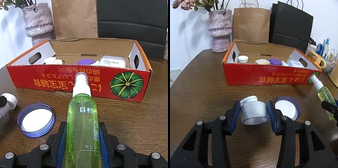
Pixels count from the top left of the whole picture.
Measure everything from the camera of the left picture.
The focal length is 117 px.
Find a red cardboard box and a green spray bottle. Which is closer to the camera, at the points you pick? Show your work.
Red cardboard box: at (63, 78), depth: about 22.2 cm
Green spray bottle: at (83, 133), depth: about 9.6 cm
Comparison: 9.6 < 22.2
Closer: green spray bottle
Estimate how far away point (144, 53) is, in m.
0.225
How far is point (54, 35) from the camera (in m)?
0.514
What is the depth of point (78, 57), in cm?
40.3
